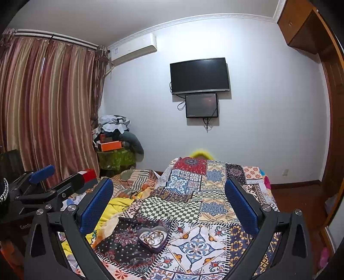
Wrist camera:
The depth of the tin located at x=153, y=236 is 1.2 feet.
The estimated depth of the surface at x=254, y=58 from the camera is 3.8 feet.
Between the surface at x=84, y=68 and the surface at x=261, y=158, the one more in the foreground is the surface at x=261, y=158.
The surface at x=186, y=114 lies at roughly 5.3 feet from the camera.
